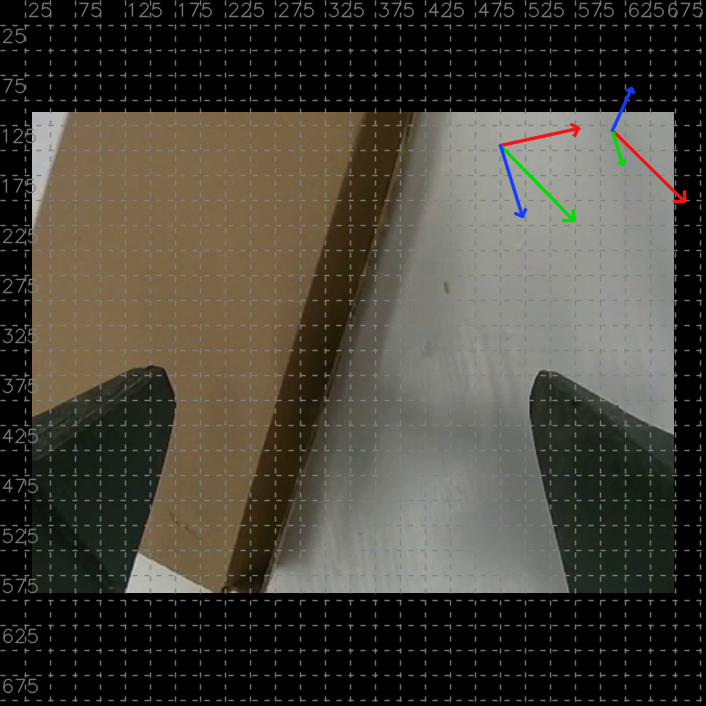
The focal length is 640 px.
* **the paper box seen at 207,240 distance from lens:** 21.9 cm
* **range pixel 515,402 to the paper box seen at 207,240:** 12.0 cm
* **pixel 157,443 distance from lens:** 14.1 cm
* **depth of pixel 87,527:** 10.8 cm
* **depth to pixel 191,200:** 22.2 cm
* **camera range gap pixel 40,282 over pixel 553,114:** 4.2 cm
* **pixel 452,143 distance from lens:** 21.8 cm
